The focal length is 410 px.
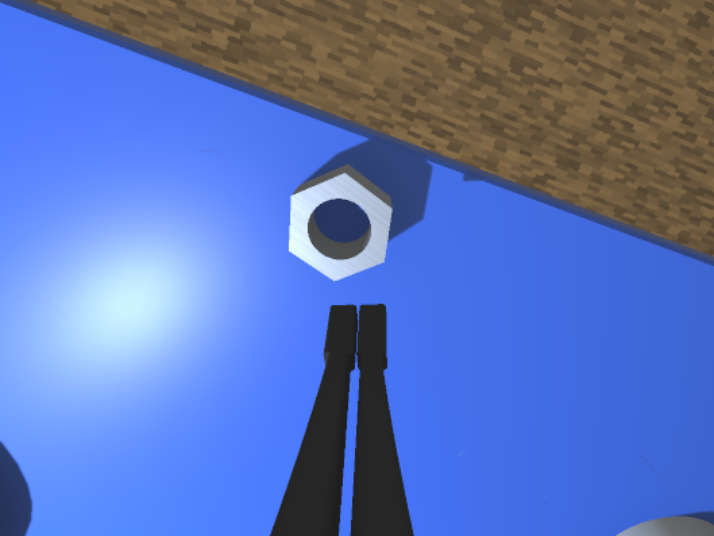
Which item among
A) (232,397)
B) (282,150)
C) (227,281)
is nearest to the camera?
(282,150)

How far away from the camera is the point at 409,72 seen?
2.974 ft

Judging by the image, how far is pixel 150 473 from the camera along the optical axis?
245mm

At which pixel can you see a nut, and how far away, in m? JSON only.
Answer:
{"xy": [327, 249], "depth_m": 0.172}

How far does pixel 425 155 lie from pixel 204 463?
21.1 cm

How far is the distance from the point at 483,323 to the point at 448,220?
0.186 feet

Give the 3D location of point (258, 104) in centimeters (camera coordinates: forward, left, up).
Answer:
(16.3, 3.8, 6.4)

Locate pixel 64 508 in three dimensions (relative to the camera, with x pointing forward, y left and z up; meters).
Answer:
(0.259, 0.179, -0.147)

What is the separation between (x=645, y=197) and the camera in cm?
99.2

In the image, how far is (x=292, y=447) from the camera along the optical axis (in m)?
0.23

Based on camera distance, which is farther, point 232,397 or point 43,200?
point 232,397

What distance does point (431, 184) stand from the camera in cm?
17.2

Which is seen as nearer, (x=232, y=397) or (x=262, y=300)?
(x=262, y=300)

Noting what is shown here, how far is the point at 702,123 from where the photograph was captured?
0.92 metres

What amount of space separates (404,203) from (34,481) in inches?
10.64

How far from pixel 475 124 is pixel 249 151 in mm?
884

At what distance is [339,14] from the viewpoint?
0.87 meters

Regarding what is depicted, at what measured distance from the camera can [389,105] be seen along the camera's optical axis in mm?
935
